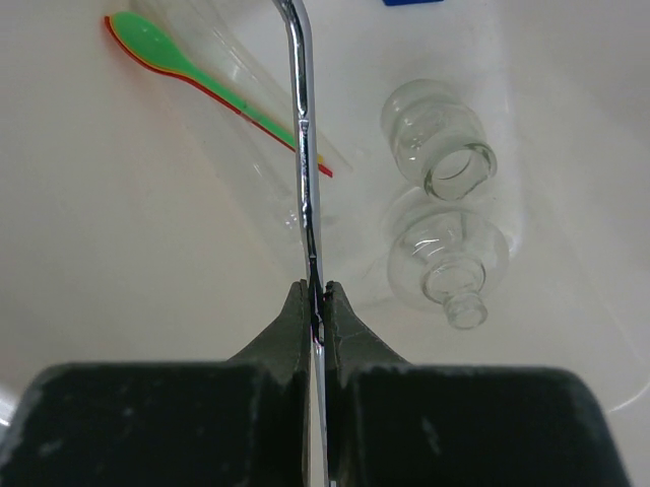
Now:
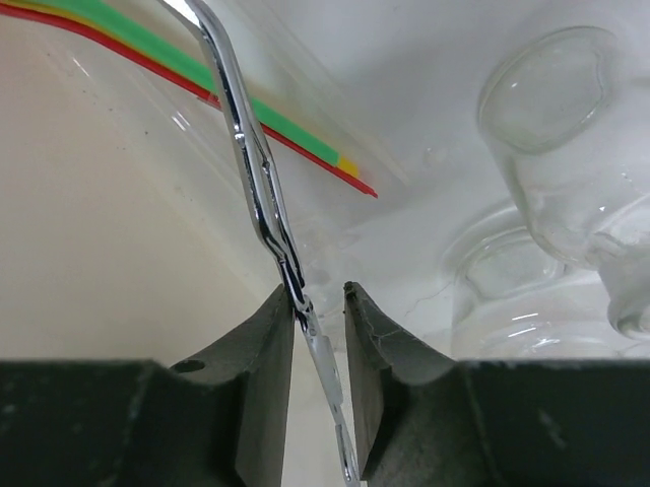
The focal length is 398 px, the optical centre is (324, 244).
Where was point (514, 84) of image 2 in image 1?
[399, 110]
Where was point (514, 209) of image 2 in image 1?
[415, 189]
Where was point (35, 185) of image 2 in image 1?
[134, 174]
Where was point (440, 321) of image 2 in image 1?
[391, 286]
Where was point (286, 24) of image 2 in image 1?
[278, 82]
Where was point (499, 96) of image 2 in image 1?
[392, 117]
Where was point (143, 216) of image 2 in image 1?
[193, 195]
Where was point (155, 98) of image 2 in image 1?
[210, 121]
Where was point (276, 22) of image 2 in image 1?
[273, 81]
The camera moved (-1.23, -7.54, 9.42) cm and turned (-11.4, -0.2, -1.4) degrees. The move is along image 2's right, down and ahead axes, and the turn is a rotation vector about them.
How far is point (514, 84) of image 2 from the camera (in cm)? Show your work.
In image 1: (399, 110)
Lens distortion: small
Corrected for the turn = (399, 110) rotated by (11.4, 0.2, 1.4) degrees = (412, 16)
Shift in x = 412 - 514 = -102 px
Pixels from centre = 412 - 324 = 88 px
Depth = (focal length × move right - pixels from centre × move ahead) / shift = (398 × (-1.23) - 88 × 9.42) / (-102) = (-489.54 - 828.96) / (-102) = -1318.5 / (-102) = 12.9 cm
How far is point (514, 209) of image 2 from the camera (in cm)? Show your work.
In image 1: (415, 189)
Lens distortion: small
Corrected for the turn = (415, 189) rotated by (11.4, 0.2, 1.4) degrees = (423, 107)
Shift in y = 107 - 209 = -102 px
Pixels from centre = 107 - 244 = -137 px
Depth = (focal length × move down - pixels from centre × move ahead) / shift = (398 × (-7.54) - (-137) × 9.42) / (-102) = (-3000.92 - (-1290.54)) / (-102) = -1710.38 / (-102) = 16.8 cm
